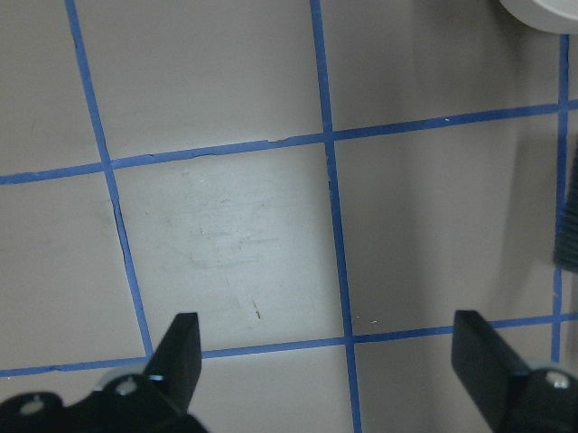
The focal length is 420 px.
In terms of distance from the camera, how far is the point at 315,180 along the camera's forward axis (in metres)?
0.45

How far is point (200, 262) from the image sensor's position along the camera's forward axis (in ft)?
1.56

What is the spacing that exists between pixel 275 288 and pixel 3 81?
0.36 meters

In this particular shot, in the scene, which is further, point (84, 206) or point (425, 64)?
point (84, 206)

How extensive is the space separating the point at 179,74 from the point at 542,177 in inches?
15.48

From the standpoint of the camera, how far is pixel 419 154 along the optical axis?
0.44 meters

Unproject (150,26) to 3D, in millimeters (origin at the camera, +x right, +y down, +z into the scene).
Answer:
(-145, -187, 418)

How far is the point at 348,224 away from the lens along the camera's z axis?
18.22 inches

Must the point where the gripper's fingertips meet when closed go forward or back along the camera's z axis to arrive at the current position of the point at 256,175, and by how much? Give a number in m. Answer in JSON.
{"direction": "forward", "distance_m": 0.292}

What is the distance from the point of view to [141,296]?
0.49m

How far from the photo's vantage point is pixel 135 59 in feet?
1.40

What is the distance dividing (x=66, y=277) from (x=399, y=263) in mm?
379

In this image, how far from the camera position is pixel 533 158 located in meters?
0.44

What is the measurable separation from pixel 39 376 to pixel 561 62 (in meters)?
0.68

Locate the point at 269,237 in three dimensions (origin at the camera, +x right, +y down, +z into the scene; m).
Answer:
(-0.030, 0.025, 0.468)

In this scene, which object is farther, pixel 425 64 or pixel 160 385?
pixel 425 64

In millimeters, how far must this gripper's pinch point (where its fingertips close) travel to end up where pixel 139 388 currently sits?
78

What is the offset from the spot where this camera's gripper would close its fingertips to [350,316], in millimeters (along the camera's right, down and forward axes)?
(52, 78, 330)

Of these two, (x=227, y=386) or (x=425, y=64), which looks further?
(x=227, y=386)

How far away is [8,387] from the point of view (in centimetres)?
51.9

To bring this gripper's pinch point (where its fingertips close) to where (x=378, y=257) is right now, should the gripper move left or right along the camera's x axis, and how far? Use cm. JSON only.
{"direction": "right", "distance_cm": 8.1}

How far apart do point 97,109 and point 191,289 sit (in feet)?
0.71

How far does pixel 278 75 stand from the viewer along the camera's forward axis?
1.402ft

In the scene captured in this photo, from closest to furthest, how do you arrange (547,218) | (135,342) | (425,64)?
1. (425,64)
2. (547,218)
3. (135,342)

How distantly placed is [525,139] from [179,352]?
43.5cm

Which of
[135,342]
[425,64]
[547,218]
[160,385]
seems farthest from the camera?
[135,342]

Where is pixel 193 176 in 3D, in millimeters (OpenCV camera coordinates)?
(-110, -42, 453)
